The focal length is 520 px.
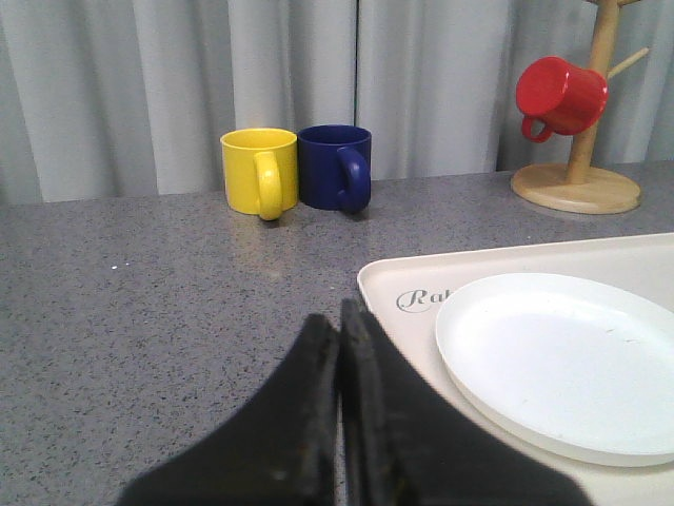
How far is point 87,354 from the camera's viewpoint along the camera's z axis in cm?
38.0

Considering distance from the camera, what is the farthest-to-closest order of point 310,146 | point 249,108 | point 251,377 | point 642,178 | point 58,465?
point 642,178 → point 249,108 → point 310,146 → point 251,377 → point 58,465

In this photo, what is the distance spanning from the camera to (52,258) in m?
0.51

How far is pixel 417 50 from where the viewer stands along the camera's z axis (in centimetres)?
65.0

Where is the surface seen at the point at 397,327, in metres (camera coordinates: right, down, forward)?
(0.047, 0.077, 0.406)

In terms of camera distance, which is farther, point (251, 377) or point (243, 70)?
point (243, 70)

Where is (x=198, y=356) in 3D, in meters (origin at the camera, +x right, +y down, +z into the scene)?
(-0.101, 0.092, 0.375)

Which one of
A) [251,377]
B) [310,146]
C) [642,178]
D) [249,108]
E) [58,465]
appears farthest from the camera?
[642,178]

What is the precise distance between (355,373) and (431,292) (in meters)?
0.36

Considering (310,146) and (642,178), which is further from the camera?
(642,178)

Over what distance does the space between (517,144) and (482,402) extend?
0.51 m

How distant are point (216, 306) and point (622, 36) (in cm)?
62.6

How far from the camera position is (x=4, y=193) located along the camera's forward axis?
2.162ft

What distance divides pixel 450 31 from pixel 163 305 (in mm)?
466

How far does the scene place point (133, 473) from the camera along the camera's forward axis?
28.7cm

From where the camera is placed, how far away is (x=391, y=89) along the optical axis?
0.66 m

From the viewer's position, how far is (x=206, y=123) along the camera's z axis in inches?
25.81

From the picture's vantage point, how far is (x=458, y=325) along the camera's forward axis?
1.303 ft

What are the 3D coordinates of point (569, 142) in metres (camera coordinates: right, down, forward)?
(0.325, -0.122, 0.731)

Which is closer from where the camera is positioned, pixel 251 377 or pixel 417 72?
pixel 251 377

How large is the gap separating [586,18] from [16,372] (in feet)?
2.35

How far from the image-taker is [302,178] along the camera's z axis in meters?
0.62

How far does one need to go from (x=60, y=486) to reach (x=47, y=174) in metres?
0.45
